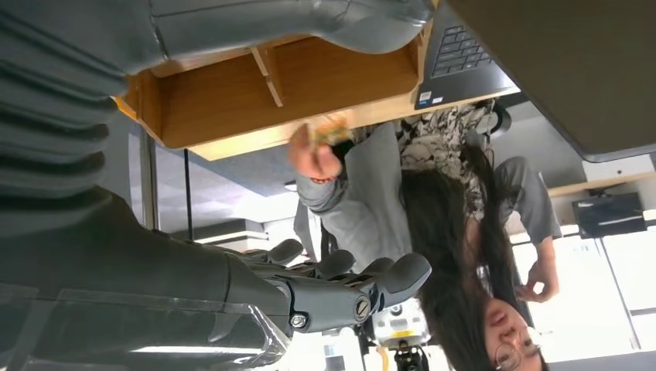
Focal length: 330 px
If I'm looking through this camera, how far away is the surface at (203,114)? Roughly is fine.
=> about 25 centimeters
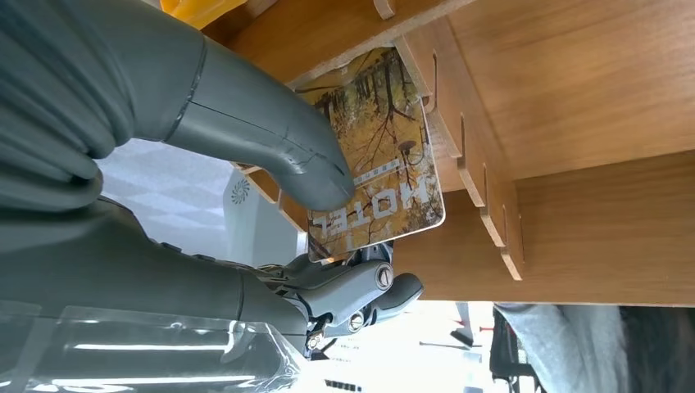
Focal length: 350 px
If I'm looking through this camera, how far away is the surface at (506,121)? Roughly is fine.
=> about 16 centimeters
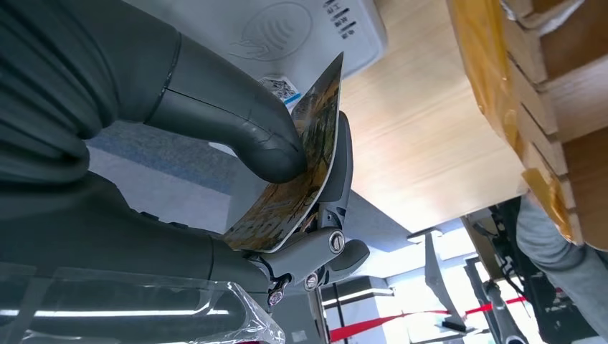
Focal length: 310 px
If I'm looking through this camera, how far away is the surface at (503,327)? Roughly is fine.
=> about 161 centimeters
